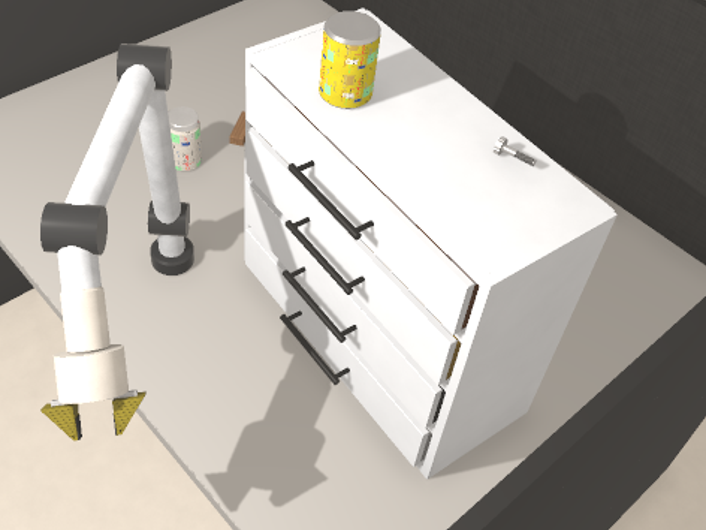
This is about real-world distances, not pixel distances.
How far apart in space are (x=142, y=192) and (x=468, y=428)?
0.79 meters

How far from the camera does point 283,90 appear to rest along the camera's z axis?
119.9 centimetres

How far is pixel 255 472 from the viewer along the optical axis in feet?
4.32

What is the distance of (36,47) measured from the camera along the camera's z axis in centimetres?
180.0

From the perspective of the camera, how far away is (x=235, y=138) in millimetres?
1775

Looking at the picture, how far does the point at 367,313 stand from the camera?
4.111ft

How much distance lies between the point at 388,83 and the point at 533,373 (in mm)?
479

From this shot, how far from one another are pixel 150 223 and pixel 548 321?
26.66 inches

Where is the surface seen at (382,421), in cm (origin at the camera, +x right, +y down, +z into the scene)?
(4.5, 24.1, 135.6)

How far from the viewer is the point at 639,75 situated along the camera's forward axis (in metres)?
1.59

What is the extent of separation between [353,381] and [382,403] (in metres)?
0.07

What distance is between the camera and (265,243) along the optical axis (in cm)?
144.5

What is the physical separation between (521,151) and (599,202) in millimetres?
122

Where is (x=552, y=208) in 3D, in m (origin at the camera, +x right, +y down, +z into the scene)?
(0.246, -0.069, 1.083)

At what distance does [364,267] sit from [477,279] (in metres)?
0.23

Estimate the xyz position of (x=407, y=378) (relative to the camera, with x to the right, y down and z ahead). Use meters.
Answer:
(0.076, 0.157, 1.225)

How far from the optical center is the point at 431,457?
1293 millimetres

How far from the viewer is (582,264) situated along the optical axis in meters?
1.13
